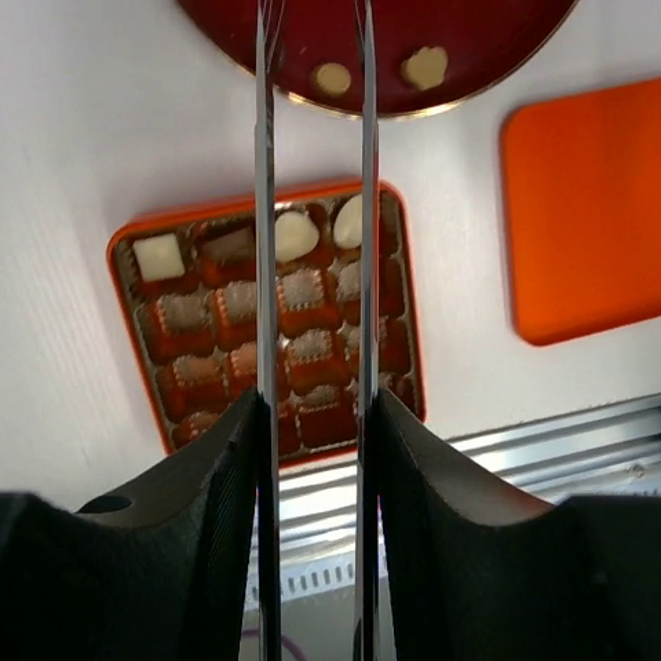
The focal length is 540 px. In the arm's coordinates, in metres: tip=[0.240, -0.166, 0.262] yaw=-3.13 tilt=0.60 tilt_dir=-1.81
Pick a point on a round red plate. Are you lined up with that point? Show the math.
Round red plate: at (488, 37)
Spot straight below the gripper: (261, 261)
Offset right in the image ≈ 0.155 m
Offset up in the image ≈ 0.144 m
Image right, in the arm's axes = (cos(yaw), sin(yaw)) = (cos(-3.13), sin(-3.13)) = (-1.000, -0.012)
Image up, in the arm's axes = (-sin(yaw), cos(yaw)) = (0.012, -1.000)
Move = offset right · image right + offset up · image up = 0.155 · (-1.000, -0.012) + 0.144 · (0.012, -1.000) = (-0.153, -0.146) m
Target = tip + move = (0.240, -0.166) + (-0.153, -0.146) = (0.087, -0.312) m
Distance to move = √((-0.153)² + (-0.146)²) = 0.211 m
Lined up (within 0.02 m)? 0.211 ≥ 0.02, so no
